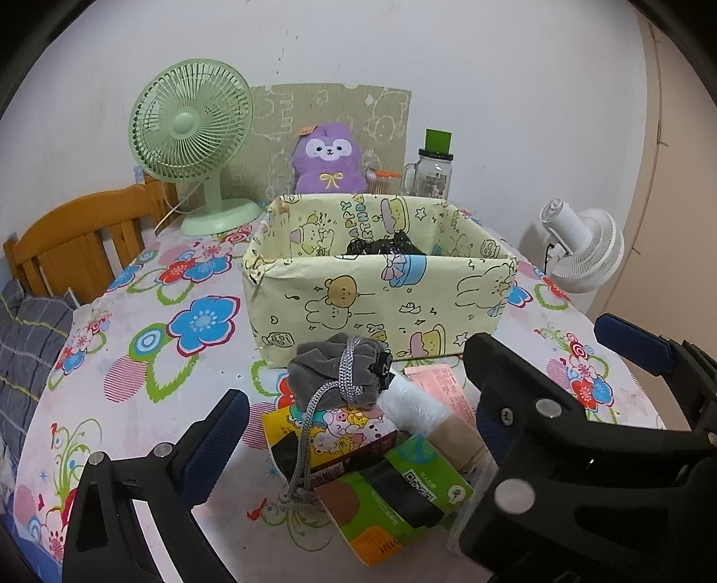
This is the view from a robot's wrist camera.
Input: If I'm looking through this camera, how far away is the point at <586, 391>?
Output: Approx. 7.9 inches
Input: If I'm looking through this camera, how far away is the point at <557, 477>?
Output: Approx. 1.6 inches
Input: If I'm looking through this camera, how far away is the point at <309, 299>?
Output: Approx. 6.7 inches
Input: If I'm looking through this camera, how far away is the point at <209, 158>?
Output: Approx. 13.4 inches
Input: If I'm looking through this camera, how far away is the point at <289, 236>?
Output: Approx. 11.3 inches
Input: If I'm looking through this camera, how far away is the point at <558, 405>?
Output: Approx. 2.1 inches
Input: Estimate how far the point at <557, 477> lies from the point at <209, 158> in the physical scene.
Output: Approx. 19.7 inches
